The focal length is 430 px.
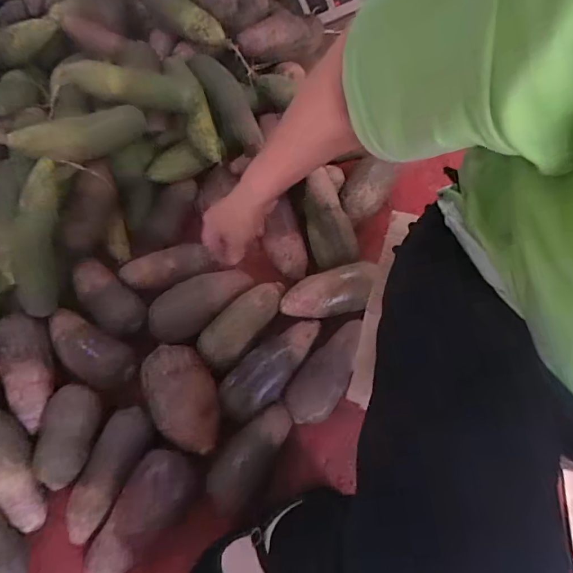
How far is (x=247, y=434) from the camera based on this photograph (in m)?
0.599

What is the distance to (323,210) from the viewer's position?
709mm

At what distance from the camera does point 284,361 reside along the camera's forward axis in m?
0.639

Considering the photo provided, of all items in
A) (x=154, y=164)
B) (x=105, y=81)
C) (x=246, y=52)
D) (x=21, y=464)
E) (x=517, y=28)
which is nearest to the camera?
(x=517, y=28)

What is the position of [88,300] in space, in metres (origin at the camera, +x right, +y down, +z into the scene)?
(-0.320, 0.022, 0.696)

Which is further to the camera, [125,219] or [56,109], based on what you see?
[125,219]

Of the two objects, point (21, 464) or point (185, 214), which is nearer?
point (21, 464)

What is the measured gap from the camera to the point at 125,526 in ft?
1.836

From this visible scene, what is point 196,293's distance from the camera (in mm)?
675

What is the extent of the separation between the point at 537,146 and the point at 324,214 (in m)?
0.534

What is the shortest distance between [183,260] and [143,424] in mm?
255

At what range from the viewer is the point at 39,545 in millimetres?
615

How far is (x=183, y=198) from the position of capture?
0.803 metres

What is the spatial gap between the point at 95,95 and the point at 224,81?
24.5cm

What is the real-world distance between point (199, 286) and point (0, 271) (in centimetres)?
30.9

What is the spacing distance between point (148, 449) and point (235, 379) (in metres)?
0.151

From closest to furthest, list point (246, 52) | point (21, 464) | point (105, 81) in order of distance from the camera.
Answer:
point (21, 464) < point (105, 81) < point (246, 52)

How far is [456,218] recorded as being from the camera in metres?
0.359

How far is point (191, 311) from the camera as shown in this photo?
66.3cm

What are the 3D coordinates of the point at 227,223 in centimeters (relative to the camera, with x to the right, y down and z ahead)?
(-6.6, -7.0, 47.6)

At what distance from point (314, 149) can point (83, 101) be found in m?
0.476

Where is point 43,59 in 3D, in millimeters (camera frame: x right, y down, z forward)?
(-454, -424, 803)
